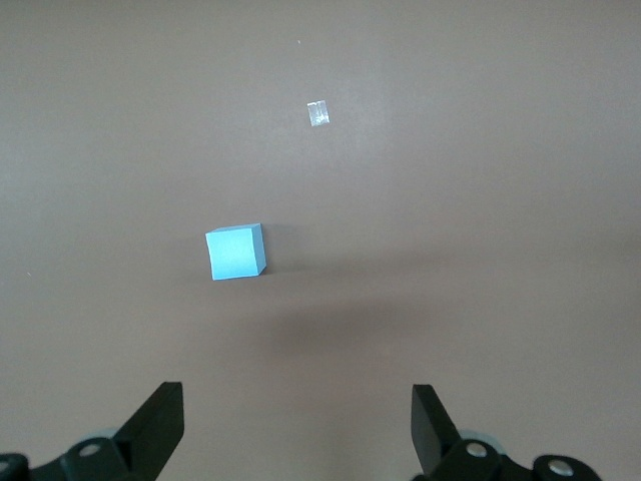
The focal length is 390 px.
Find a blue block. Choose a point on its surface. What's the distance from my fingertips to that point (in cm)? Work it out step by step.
Where the fingertips would meet: pixel (299, 391), depth ≈ 16.4 cm
Blue block: pixel (236, 250), depth ≈ 48.9 cm
Forward = object depth - fingertip depth = 48.9 - 16.4 = 32.5 cm
Right of the fingertips ≈ -9.9 cm
Down from the fingertips ≈ -5.6 cm
Distance = √(forward² + right² + down²) = √(32.5² + (-9.9)² + (-5.6)²) = 34.4 cm
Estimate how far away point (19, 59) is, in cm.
51.4
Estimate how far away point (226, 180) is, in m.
0.537
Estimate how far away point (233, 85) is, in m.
0.513
